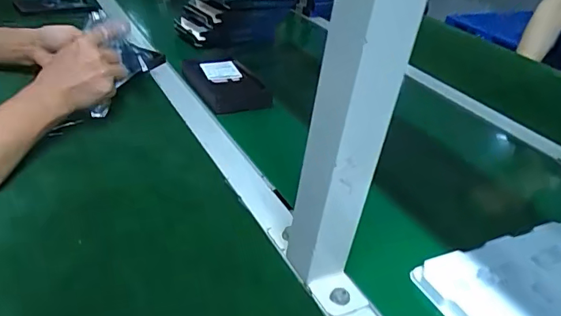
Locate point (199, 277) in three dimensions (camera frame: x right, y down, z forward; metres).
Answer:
(-0.073, 0.107, 0.387)

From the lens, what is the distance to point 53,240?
40.1 cm

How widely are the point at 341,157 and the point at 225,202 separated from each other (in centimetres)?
19.6

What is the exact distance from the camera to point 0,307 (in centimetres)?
33.3

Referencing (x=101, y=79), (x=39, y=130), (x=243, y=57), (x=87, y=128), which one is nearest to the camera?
(x=39, y=130)

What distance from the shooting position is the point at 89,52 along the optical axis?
531 mm

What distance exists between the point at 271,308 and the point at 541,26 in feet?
4.345

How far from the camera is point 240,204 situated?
0.489 m

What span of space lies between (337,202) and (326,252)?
6.1 centimetres

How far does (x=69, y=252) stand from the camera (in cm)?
39.3

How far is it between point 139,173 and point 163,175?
2.8 cm

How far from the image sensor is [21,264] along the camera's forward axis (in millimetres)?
369

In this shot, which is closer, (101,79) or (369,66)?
(369,66)

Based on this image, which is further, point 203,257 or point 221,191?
point 221,191

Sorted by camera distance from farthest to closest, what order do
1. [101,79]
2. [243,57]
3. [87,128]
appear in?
[243,57]
[87,128]
[101,79]

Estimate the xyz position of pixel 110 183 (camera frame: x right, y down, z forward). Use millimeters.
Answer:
(-192, 29, 489)

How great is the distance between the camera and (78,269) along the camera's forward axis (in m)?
0.378

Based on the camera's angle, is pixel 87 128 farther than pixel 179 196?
Yes

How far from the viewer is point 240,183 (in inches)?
20.64

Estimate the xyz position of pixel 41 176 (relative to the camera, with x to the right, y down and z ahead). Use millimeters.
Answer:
(-272, 21, 483)

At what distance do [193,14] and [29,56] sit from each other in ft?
1.121

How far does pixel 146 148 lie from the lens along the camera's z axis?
0.558 m

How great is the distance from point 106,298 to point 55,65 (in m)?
0.307
